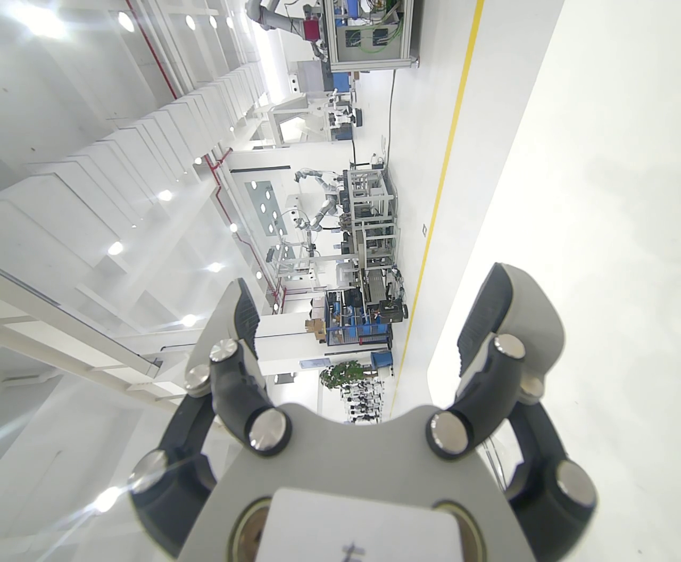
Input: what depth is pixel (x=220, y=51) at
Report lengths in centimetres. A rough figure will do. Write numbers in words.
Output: four hundred seventy-one centimetres
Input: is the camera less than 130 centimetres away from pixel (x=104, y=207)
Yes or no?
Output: no
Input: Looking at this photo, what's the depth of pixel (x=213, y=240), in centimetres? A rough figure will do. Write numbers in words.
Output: five hundred fifty-six centimetres
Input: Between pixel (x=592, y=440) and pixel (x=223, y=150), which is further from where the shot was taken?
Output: pixel (x=223, y=150)
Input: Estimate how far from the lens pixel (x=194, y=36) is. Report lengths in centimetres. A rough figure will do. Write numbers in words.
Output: four hundred seven centimetres
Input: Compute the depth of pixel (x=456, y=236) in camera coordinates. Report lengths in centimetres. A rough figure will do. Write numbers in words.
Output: two hundred three centimetres
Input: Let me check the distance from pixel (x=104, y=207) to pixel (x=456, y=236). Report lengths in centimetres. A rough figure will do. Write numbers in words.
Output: four hundred twenty-five centimetres
